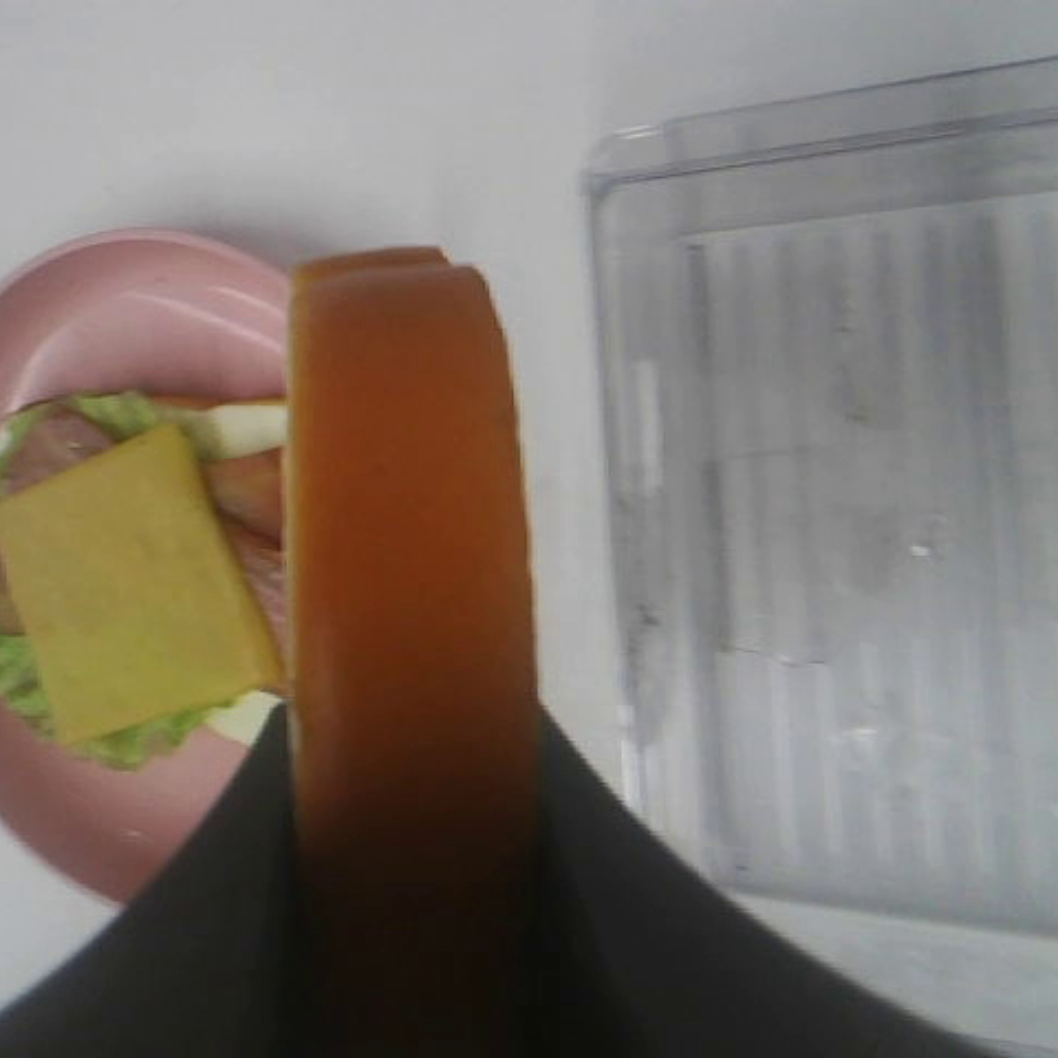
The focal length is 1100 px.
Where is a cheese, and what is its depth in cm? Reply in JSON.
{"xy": [135, 605], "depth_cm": 33.0}
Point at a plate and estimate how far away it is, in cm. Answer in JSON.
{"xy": [122, 309], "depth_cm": 35.4}
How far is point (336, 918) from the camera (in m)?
0.081
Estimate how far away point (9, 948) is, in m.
0.402
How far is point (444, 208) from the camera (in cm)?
31.7
